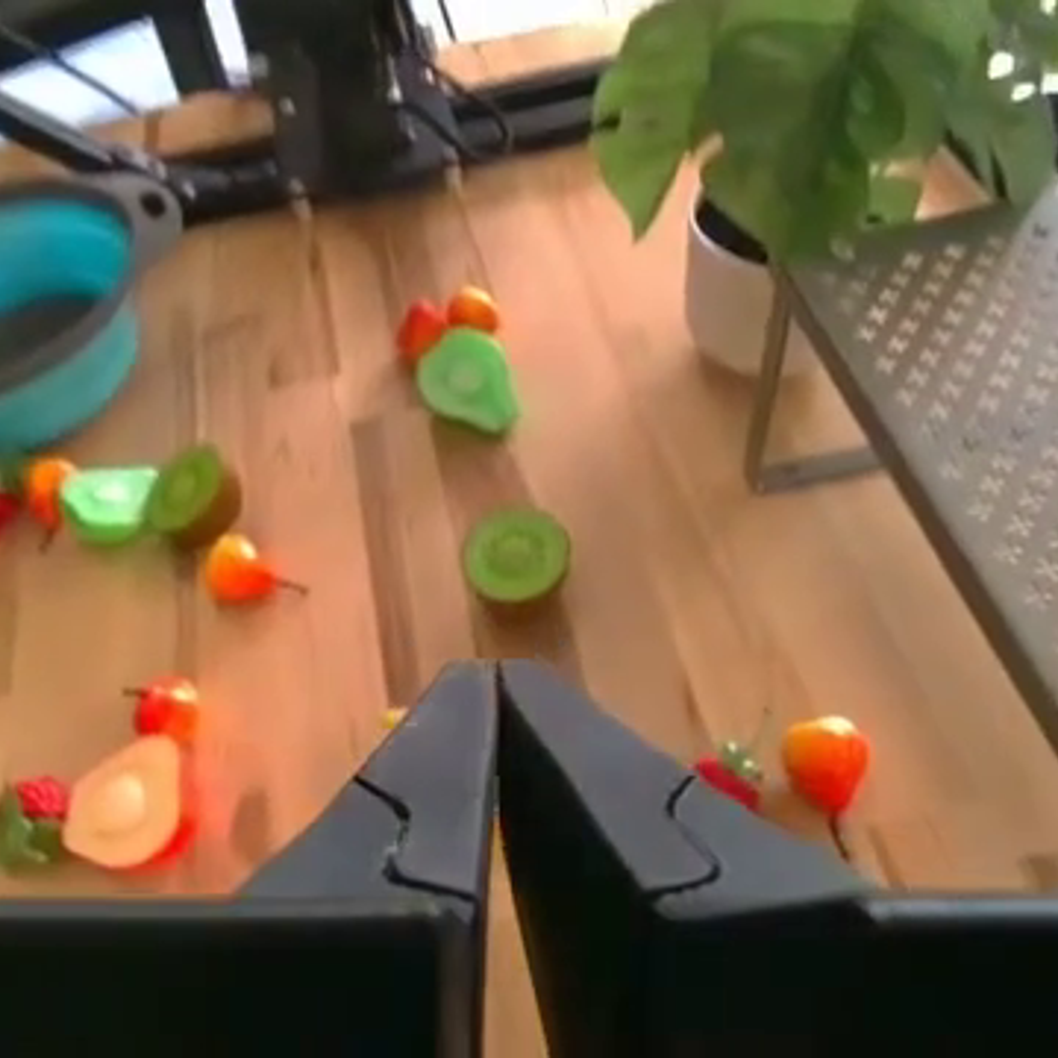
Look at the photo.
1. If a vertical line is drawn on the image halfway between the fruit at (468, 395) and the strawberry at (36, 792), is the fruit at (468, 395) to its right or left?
right
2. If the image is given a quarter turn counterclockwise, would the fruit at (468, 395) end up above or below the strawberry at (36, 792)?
above
